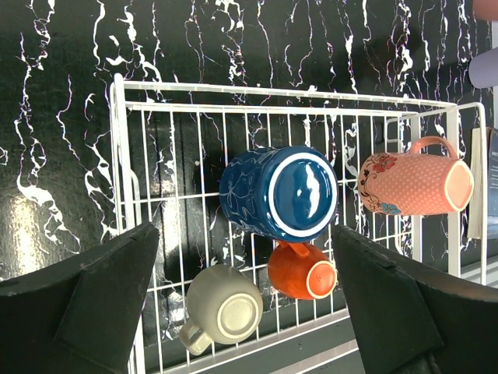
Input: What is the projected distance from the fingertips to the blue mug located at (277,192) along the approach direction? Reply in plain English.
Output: To be level with the blue mug located at (277,192), the gripper must still advance 7.4 centimeters.
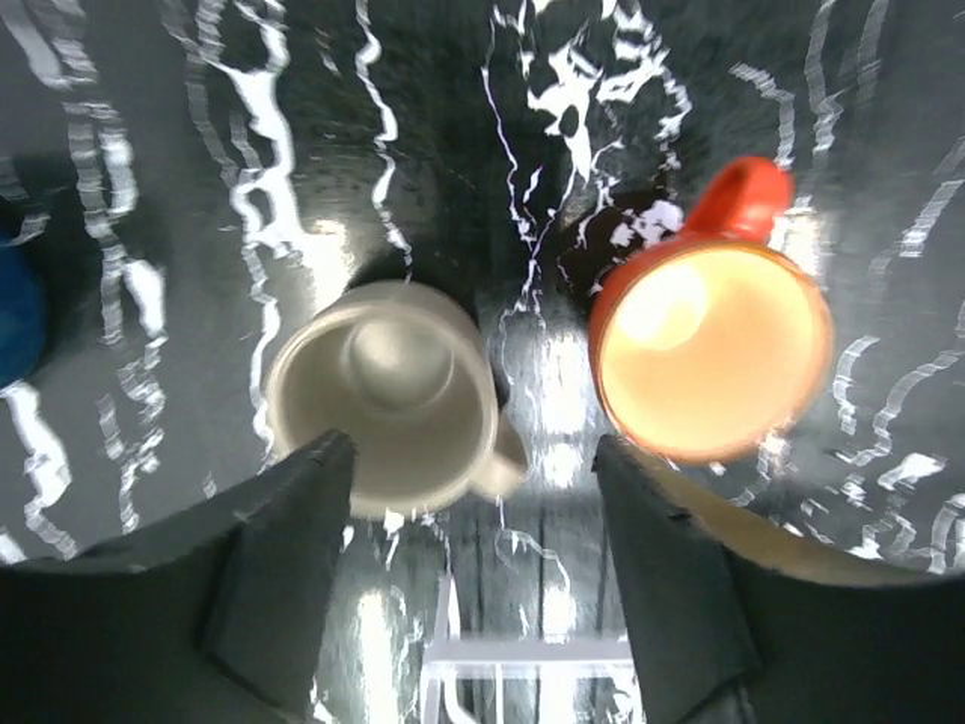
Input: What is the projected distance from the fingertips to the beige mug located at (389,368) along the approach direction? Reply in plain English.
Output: To be level with the beige mug located at (389,368), the gripper must still advance 5.9 centimeters.
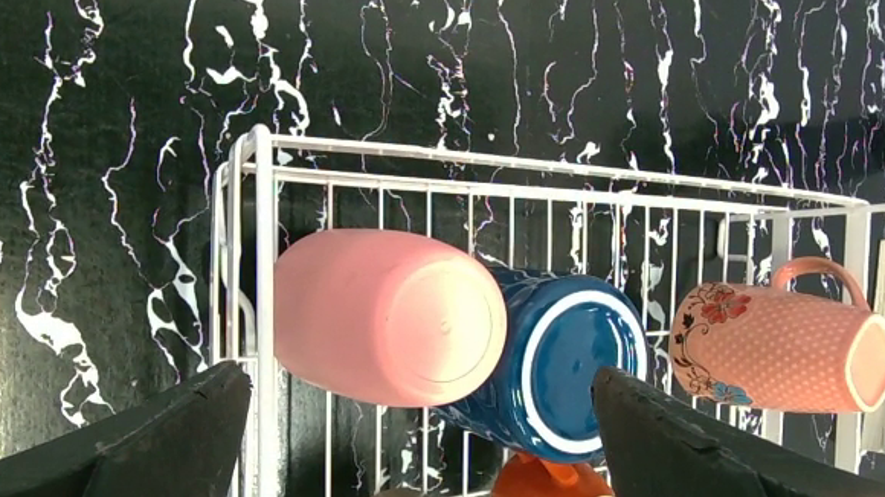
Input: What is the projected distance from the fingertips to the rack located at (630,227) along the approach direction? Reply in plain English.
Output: To be level with the rack located at (630,227), the gripper must still advance 24.2 centimeters.
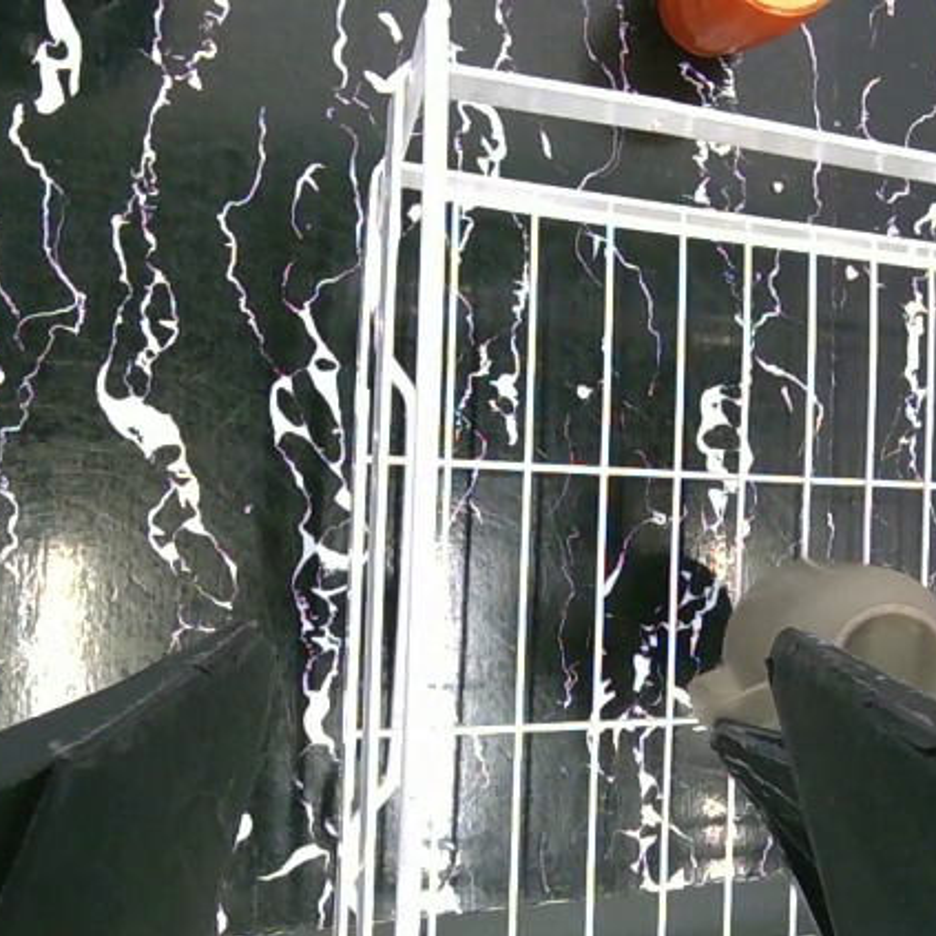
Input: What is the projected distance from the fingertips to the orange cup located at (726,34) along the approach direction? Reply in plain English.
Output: To be level with the orange cup located at (726,34), the gripper must still advance 26.9 centimeters.
